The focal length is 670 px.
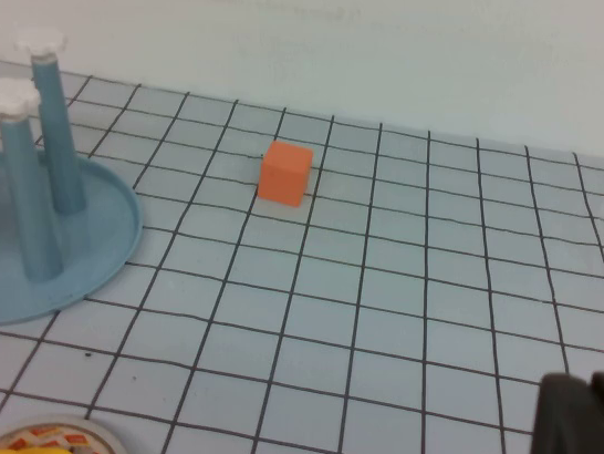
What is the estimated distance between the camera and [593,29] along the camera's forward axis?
23.17 inches

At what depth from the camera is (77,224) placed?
497mm

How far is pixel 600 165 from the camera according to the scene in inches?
25.72

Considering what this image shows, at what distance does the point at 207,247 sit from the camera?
498 mm

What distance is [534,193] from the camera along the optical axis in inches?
23.83

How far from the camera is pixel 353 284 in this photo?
0.488m

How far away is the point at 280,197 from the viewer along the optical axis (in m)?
0.548

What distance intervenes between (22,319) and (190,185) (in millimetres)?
179

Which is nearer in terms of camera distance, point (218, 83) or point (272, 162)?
point (272, 162)

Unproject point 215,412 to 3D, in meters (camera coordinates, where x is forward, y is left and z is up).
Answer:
(0.391, 0.051, -0.108)

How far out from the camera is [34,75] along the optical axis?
428 mm

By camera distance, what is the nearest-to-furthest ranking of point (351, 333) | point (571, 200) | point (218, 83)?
1. point (351, 333)
2. point (571, 200)
3. point (218, 83)

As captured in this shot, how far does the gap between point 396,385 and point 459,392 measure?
1.61 inches

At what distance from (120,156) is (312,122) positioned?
188 mm

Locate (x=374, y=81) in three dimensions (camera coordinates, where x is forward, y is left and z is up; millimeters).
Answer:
(640, -69, 139)

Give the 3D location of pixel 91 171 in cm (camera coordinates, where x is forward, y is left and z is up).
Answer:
(54.4, 17.0, 4.5)

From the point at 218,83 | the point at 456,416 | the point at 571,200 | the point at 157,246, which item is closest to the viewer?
the point at 456,416

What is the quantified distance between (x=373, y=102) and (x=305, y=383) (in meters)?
0.332

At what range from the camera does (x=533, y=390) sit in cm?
43.3

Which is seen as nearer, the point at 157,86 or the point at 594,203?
the point at 594,203

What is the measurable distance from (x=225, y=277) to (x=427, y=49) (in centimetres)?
29.6

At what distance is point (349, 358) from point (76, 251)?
0.671ft

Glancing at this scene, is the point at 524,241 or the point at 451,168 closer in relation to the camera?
the point at 524,241
